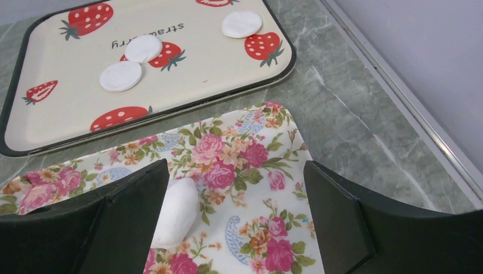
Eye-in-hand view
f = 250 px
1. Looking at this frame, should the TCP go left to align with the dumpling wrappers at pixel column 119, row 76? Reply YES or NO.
YES.
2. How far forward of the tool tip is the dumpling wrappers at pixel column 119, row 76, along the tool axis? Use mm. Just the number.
179
